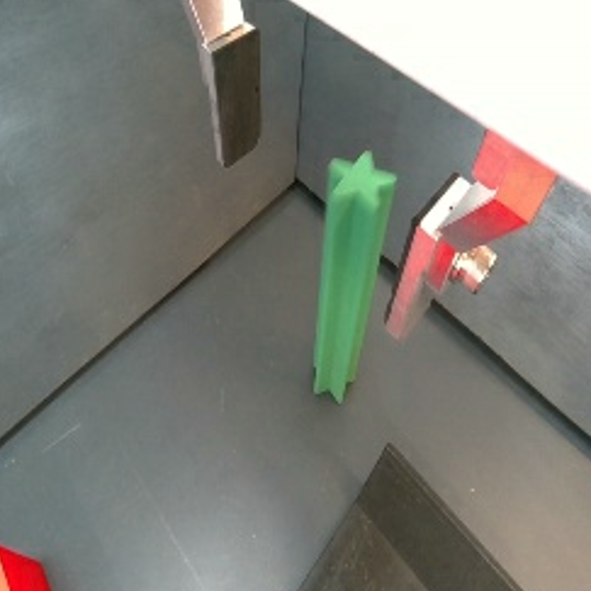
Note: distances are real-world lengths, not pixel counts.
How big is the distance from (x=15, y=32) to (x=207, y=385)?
0.804ft

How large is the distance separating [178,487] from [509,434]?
0.252 metres

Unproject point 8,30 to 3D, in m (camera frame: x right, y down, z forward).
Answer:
(-0.210, -0.146, 0.273)

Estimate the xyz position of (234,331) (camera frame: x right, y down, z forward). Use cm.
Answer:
(-5.4, 2.4, 33.5)

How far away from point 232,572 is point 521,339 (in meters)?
0.255

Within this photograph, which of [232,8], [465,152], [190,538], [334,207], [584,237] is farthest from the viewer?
[465,152]

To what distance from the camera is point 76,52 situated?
0.970 ft

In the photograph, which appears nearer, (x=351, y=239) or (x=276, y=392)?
(x=351, y=239)

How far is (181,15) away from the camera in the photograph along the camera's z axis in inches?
13.28

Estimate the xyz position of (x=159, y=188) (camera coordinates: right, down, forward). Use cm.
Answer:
(-12.0, -7.1, 33.3)

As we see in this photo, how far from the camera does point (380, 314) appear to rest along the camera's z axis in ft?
1.130

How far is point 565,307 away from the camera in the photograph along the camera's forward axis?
0.958ft

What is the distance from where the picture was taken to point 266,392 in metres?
0.309

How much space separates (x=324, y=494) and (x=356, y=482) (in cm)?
2.4

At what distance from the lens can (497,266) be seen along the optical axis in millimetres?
314

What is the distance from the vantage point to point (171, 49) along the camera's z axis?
0.334 meters

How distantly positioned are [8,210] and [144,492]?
187mm

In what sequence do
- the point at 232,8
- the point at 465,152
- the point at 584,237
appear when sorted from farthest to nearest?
1. the point at 465,152
2. the point at 584,237
3. the point at 232,8

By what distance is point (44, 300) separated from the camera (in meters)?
0.290

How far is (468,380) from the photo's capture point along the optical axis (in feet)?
1.036

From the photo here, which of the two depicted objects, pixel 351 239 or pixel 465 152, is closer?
pixel 351 239

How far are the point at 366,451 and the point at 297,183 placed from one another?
9.08 inches
